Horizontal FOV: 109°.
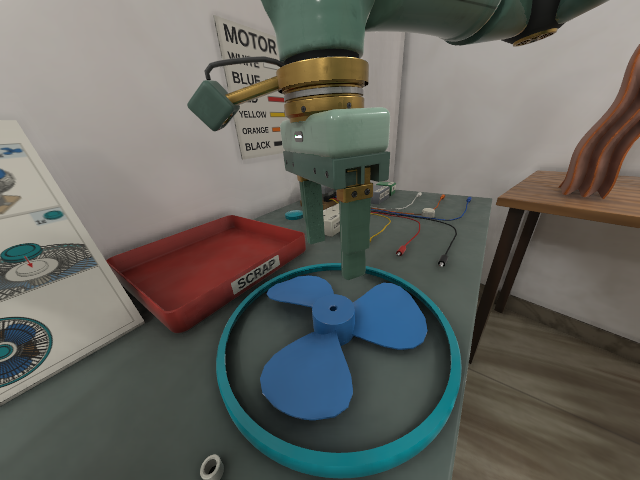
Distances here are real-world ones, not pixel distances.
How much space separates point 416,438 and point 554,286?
4.943ft

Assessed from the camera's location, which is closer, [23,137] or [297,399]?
[297,399]

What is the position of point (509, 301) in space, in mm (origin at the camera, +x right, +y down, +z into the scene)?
(1114, 361, 1340)

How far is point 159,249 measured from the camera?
19.31 inches

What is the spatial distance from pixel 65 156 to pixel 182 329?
1.155 ft

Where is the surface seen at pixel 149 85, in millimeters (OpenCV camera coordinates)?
(-327, -296, 437)

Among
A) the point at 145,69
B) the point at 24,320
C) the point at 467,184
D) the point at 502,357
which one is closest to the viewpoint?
the point at 24,320

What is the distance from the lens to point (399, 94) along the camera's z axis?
143.3cm

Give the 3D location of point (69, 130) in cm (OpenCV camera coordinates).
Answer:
(-40.4, -17.7, 36.8)

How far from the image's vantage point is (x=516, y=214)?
2.485 feet

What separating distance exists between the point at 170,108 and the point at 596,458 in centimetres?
160.3

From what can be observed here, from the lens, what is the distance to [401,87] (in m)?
1.421

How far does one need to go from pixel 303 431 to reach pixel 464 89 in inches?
61.89

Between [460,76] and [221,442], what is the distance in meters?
1.637

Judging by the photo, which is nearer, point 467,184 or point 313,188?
point 313,188

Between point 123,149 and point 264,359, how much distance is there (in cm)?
46.2

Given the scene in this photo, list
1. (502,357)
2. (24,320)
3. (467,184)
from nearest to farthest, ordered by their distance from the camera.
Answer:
(24,320) < (502,357) < (467,184)

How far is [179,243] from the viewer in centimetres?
52.2

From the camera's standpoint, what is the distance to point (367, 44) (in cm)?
101.9

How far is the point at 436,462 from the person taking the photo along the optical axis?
173mm

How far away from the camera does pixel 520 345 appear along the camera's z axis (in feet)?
3.747

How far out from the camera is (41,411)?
0.733ft

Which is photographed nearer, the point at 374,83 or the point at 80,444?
the point at 80,444
